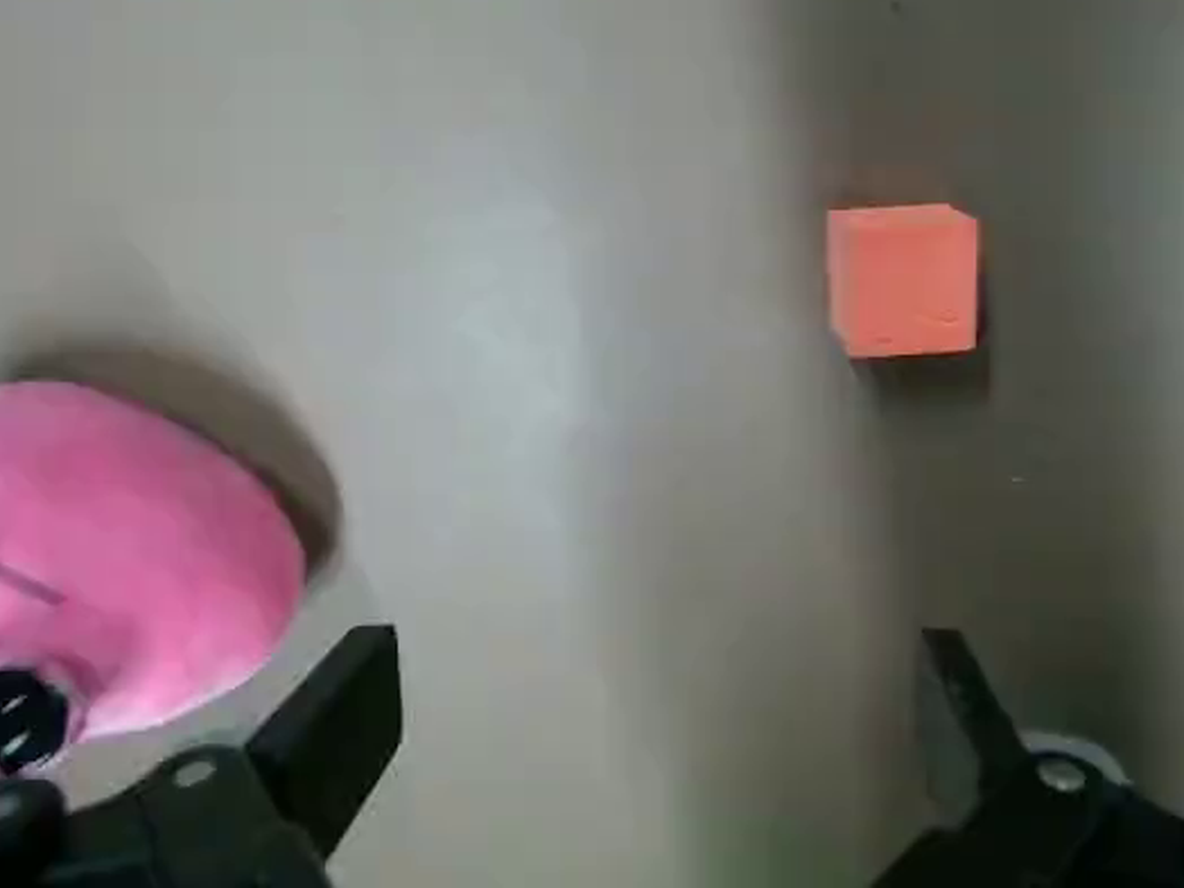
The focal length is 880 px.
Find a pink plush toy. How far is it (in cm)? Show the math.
Location: (141, 559)
Edge pixels: (143, 410), (143, 726)
Apparent size = 726 - 410 = 316 px
Actual size ≈ 15.5 cm
Distance = focal length · actual size / apparent size = 880 · 15.5 / 316 = 43.2 cm
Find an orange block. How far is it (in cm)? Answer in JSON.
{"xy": [902, 265], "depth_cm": 40.2}
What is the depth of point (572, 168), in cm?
44.6
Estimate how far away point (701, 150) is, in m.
0.444
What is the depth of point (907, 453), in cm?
49.9
